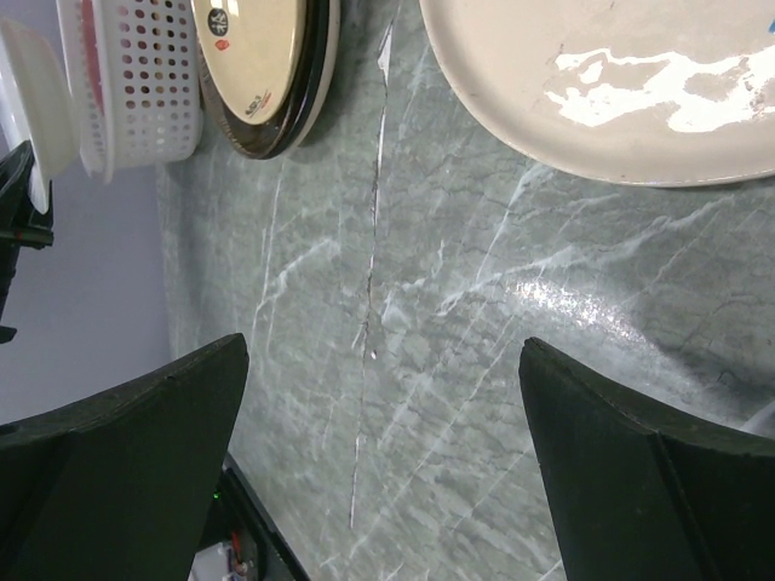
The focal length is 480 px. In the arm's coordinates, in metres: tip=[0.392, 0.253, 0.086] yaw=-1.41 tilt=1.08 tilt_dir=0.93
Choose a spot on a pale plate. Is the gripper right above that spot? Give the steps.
Pale plate: at (652, 93)
Where the gripper would land: (525, 313)
Gap right in the image ≈ 0.047 m
Gap up in the image ≈ 0.075 m
Image right, in the arm's axes = (cos(yaw), sin(yaw)) = (cos(-1.41), sin(-1.41)) = (0.160, -0.987)
Image up, in the arm's axes = (-sin(yaw), cos(yaw)) = (0.987, 0.160)
Move = gap right · image right + gap up · image up = 0.047 · (0.160, -0.987) + 0.075 · (0.987, 0.160) = (0.082, -0.034) m
Goal = tip + move = (0.392, 0.253) + (0.082, -0.034) = (0.474, 0.219) m
Length of the move = √(0.082² + (-0.034)²) = 0.089 m
Lined up (within 0.02 m)? 0.089 ≥ 0.02, so no
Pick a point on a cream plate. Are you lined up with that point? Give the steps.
Cream plate: at (251, 39)
Where the gripper would land: (525, 313)
Gap right in the image ≈ -0.199 m
Gap up in the image ≈ 0.145 m
Image right, in the arm's axes = (cos(yaw), sin(yaw)) = (cos(-1.41), sin(-1.41)) = (0.160, -0.987)
Image up, in the arm's axes = (-sin(yaw), cos(yaw)) = (0.987, 0.160)
Move = gap right · image right + gap up · image up = -0.199 · (0.160, -0.987) + 0.145 · (0.987, 0.160) = (0.111, 0.220) m
Goal = tip + move = (0.392, 0.253) + (0.111, 0.220) = (0.503, 0.473) m
Length of the move = √(0.111² + 0.220²) = 0.246 m
Lined up (within 0.02 m)? 0.246 ≥ 0.02, so no
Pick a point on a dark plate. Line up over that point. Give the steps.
Dark plate: at (259, 142)
Where the gripper would land: (525, 313)
Gap right in the image ≈ -0.176 m
Gap up in the image ≈ 0.079 m
Image right, in the arm's axes = (cos(yaw), sin(yaw)) = (cos(-1.41), sin(-1.41)) = (0.160, -0.987)
Image up, in the arm's axes = (-sin(yaw), cos(yaw)) = (0.987, 0.160)
Move = gap right · image right + gap up · image up = -0.176 · (0.160, -0.987) + 0.079 · (0.987, 0.160) = (0.050, 0.186) m
Goal = tip + move = (0.392, 0.253) + (0.050, 0.186) = (0.442, 0.439) m
Length of the move = √(0.050² + 0.186²) = 0.193 m
Lined up already (within 0.02 m)? 0.193 ≥ 0.02, so no
